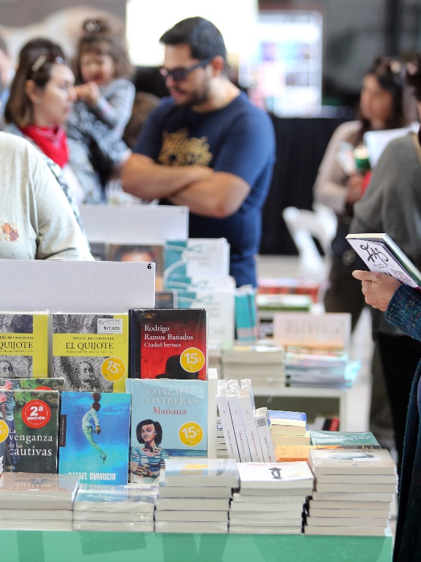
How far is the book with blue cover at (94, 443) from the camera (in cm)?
667.9
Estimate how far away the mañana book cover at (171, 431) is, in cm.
669.6
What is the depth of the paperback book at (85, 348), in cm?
673.7
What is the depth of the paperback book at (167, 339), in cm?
673.8
